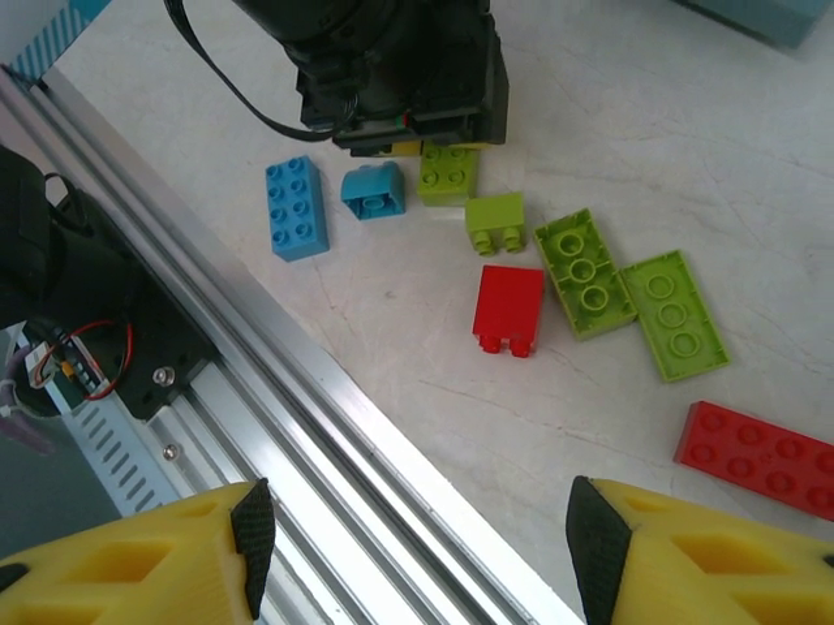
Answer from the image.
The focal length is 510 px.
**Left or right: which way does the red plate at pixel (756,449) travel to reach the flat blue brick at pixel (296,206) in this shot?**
Left

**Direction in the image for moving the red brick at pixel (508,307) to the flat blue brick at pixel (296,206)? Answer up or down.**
Up

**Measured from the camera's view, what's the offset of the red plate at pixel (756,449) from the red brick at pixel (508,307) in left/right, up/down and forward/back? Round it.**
Right 0.11m, then down 0.07m, then back 0.03m

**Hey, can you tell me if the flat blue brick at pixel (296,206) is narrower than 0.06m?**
Yes

